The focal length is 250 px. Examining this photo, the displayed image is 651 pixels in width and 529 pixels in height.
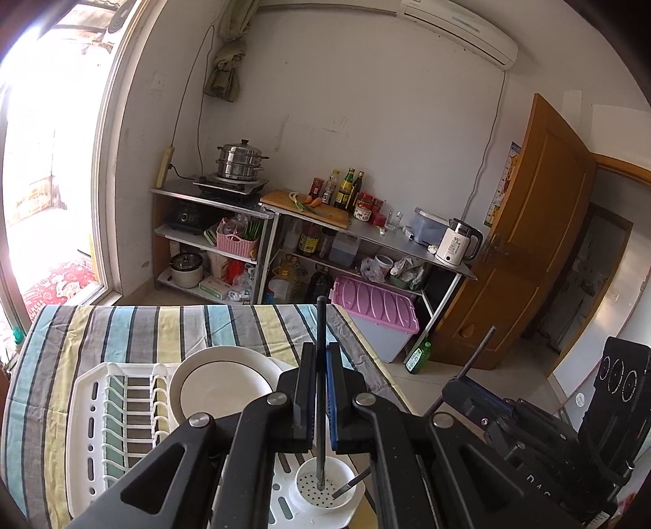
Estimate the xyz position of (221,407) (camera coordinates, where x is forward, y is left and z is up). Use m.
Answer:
(0.269, 0.126, -0.154)

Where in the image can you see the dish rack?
(94,411)

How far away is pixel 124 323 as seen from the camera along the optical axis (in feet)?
1.175

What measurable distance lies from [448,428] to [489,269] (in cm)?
154.3

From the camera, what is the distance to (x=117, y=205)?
2.818 feet

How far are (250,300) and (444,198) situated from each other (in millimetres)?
1409

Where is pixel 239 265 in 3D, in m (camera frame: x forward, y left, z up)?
(1.491, 0.515, 0.120)

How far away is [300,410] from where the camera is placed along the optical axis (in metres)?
0.074

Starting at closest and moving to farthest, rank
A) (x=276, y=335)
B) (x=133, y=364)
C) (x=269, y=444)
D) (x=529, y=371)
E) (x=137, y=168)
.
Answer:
(x=269, y=444)
(x=133, y=364)
(x=276, y=335)
(x=137, y=168)
(x=529, y=371)

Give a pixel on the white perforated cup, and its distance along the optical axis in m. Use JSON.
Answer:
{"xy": [330, 487], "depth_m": 0.216}

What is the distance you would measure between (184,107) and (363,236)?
49.02 inches

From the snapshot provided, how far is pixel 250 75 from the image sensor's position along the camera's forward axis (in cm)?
113.3

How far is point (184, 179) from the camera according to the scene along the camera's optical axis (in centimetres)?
127.7

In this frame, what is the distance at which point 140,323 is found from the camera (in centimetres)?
37.5

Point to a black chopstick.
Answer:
[320, 366]

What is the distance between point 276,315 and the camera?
1.737 feet

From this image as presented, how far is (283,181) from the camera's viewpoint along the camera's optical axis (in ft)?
4.878

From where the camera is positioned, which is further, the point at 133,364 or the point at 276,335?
the point at 276,335

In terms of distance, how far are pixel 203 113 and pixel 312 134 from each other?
0.729m

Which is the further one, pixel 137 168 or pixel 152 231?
pixel 152 231
